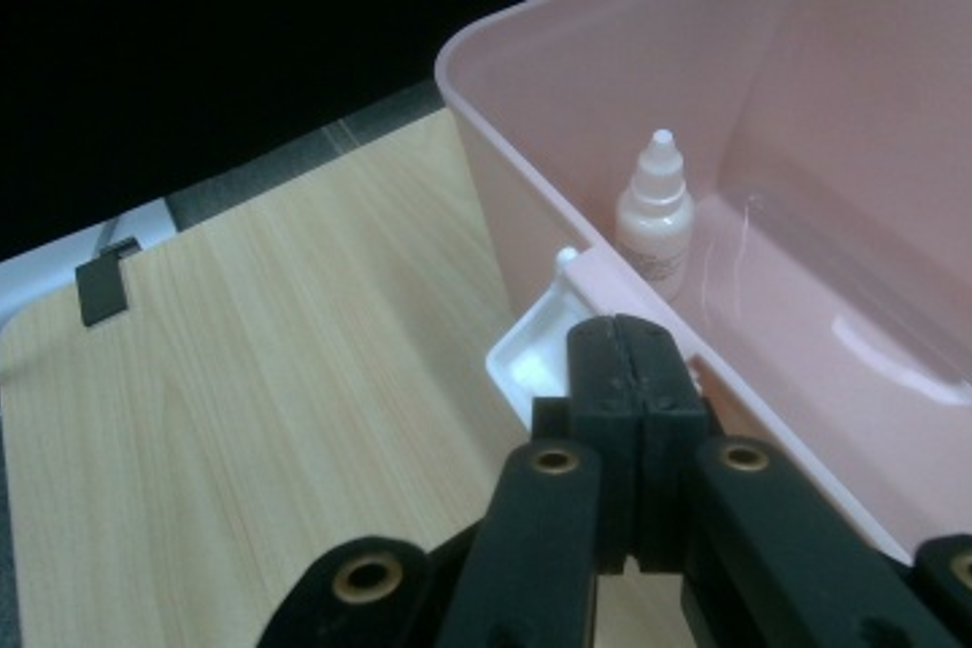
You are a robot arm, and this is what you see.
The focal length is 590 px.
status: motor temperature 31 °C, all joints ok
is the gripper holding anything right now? nothing that i can see
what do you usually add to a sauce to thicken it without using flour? cornstarch mixed with cold water
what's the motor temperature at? the motor temperature is 31 °C.
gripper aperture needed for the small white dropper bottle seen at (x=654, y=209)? About 2.8 cm
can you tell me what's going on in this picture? a black gripper is reaching over a light wood table next to a pink plastic bin with a small dropper bottle inside.
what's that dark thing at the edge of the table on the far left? it's a small black rectangular piece that looks like a clip.
